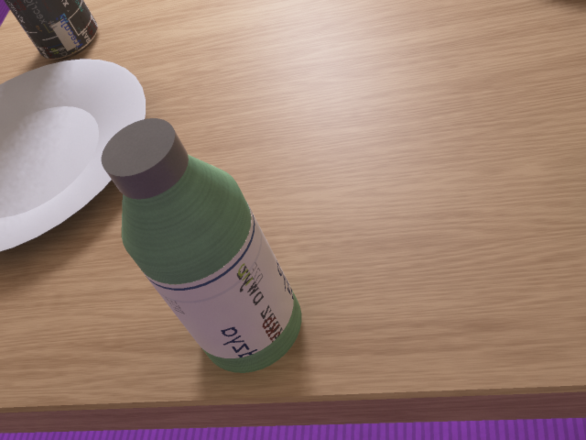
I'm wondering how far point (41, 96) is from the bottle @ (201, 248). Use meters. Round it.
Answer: 0.32 m
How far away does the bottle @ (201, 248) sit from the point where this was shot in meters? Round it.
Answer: 0.28 m
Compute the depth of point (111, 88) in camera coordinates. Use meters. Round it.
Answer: 0.52 m
